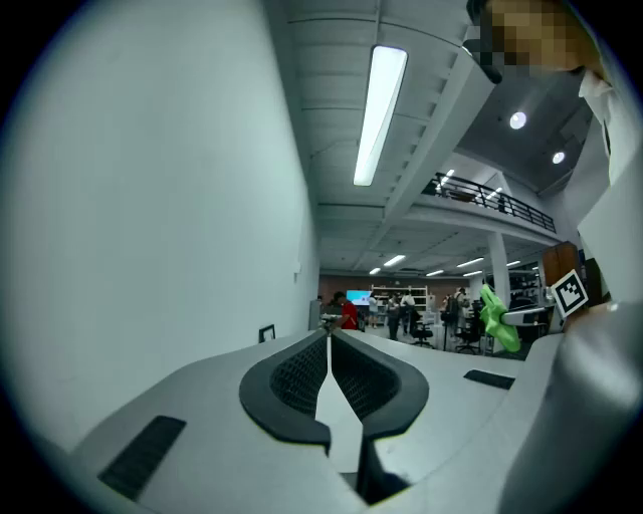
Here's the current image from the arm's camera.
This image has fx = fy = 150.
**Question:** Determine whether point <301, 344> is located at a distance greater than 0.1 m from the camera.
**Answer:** Nope.

